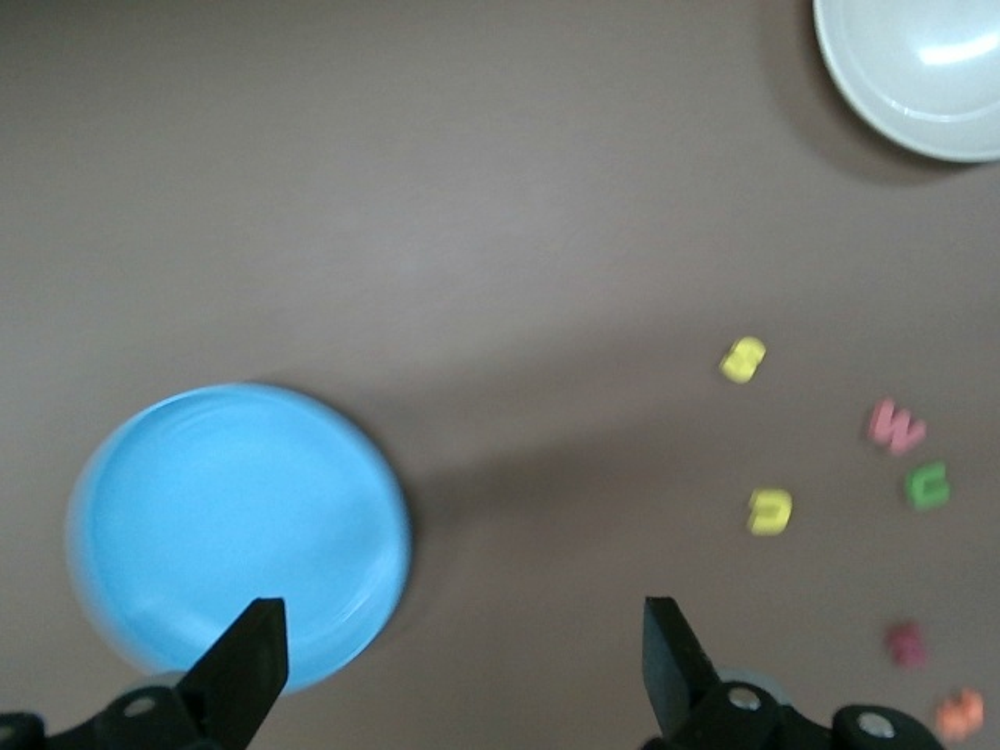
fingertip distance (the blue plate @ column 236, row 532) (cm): 27.2
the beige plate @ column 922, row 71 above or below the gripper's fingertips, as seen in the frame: above
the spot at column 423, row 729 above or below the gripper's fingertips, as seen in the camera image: below
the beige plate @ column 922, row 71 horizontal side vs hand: right
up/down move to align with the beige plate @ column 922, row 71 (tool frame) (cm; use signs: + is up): 23.1
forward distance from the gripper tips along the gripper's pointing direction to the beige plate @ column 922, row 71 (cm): 22.0
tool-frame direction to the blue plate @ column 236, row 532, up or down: down
